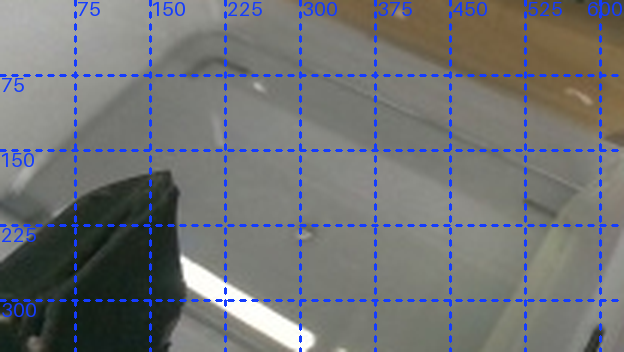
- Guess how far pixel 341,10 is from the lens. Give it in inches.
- 11.7 in.
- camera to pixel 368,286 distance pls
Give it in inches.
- 10.0 in.
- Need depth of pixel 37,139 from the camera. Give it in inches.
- 11.4 in.
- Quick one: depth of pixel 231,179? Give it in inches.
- 11.3 in.
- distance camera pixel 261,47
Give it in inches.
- 13.3 in.
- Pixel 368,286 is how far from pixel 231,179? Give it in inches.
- 3.0 in.
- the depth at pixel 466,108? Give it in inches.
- 12.3 in.
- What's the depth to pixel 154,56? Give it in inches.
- 12.9 in.
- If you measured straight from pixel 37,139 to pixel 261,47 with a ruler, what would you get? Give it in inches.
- 4.4 in.
